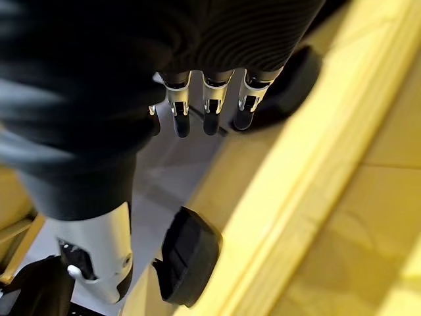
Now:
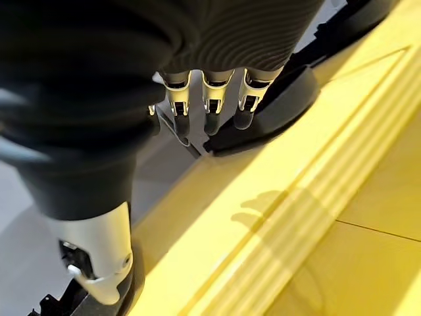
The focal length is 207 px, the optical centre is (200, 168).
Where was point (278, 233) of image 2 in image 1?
[347, 136]
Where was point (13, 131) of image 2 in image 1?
on the gripper
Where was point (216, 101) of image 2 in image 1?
on the gripper
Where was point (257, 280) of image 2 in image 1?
[338, 172]
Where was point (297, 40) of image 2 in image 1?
on the gripper
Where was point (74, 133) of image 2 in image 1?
on the gripper
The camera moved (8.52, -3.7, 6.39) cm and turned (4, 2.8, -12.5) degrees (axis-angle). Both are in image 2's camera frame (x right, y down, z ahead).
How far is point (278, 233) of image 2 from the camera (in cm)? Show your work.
Match in image 1: (347, 136)
Lens distortion: small
Corrected for the turn = (347, 136) rotated by (-4, -2.8, 12.5) degrees = (334, 182)
Shift in x = 334 - 278 = 56 px
Pixels from centre = 334 - 200 = 134 px
Depth = (focal length * move right - pixels from centre * move ahead) / shift = (207 * 8.52 - 134 * 6.39) / 56 = (1763.64 - 856.26) / 56 = 907.38 / 56 = 16.2 cm
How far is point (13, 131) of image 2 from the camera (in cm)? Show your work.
Match in image 1: it moves with the camera, so can't triangulate
Depth: about 4.9 cm
